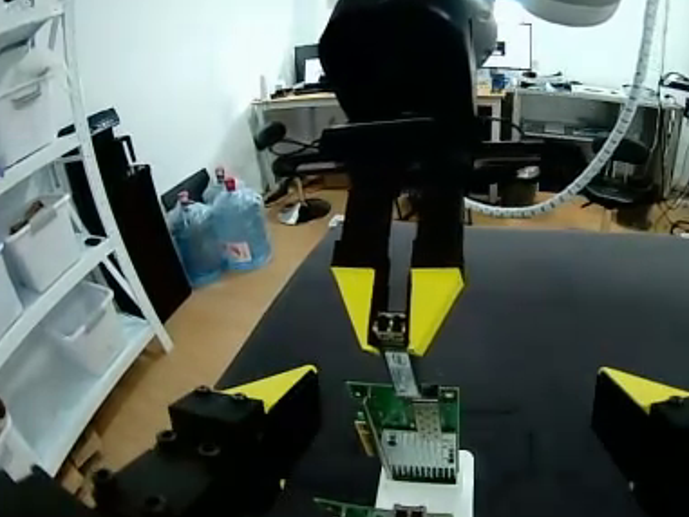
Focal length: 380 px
what depth is the surface at (151, 60) at
Reply in plain English. The surface at (151, 60) is at a depth of 1.76m.
Can you tell how far the surface at (666, 116) is from the camera? Reply in plain English. Relative to the camera, the surface at (666, 116) sits at a depth of 1.64m.
If you measured straight from the surface at (532, 98) to the surface at (519, 116) with a ruler, what would you get? Reply in plain English. The direct distance between the surface at (532, 98) and the surface at (519, 116) works out to 0.22m.
In terms of depth, which comes first from the camera: the surface at (263, 80) or the surface at (532, 98)? Reply in plain English. Out of the surface at (263, 80) and the surface at (532, 98), closest to the camera is the surface at (532, 98).
What's the depth to the surface at (214, 344)? Reply in plain English. The depth of the surface at (214, 344) is 1.61m.
Which is nearest the camera out of the surface at (472, 295) and the surface at (519, 116)? Reply in plain English. Between the surface at (472, 295) and the surface at (519, 116), the lens is nearest to the surface at (472, 295).
